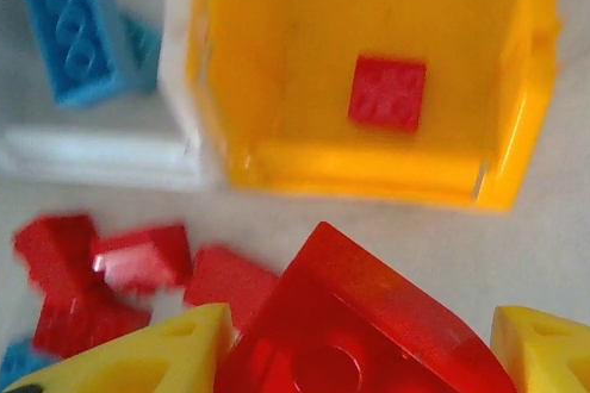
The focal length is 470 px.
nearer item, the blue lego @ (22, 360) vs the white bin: the white bin
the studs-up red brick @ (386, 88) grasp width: 3 cm
